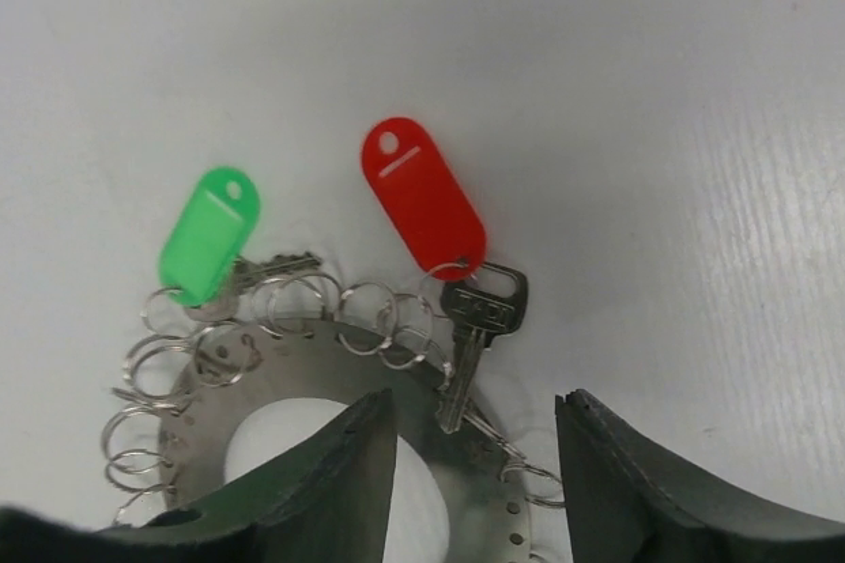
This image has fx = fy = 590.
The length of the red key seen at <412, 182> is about 5cm.
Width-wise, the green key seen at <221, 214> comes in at 2cm.
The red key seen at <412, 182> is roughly 2cm across.
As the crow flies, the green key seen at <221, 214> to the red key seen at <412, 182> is 7cm.
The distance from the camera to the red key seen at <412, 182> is 17cm.
